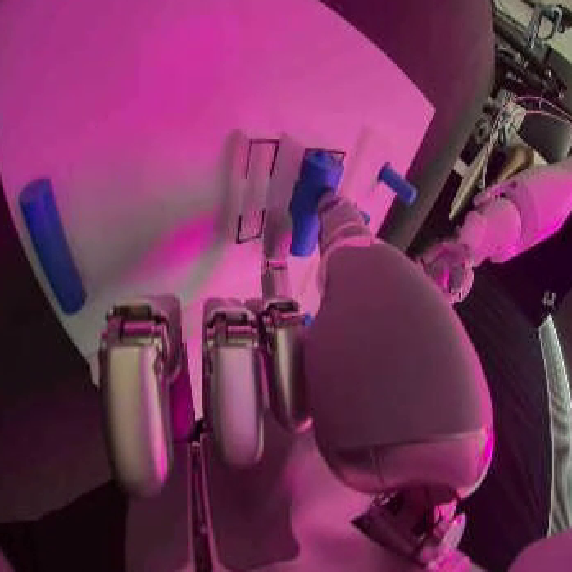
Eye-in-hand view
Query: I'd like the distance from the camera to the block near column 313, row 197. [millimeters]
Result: 134
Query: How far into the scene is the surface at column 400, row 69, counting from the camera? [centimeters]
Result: 14.3
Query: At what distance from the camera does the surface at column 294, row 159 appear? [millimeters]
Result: 124
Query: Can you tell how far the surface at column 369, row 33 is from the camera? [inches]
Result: 4.2
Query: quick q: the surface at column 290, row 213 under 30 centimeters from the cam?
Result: yep
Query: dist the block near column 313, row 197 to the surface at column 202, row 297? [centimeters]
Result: 10.0
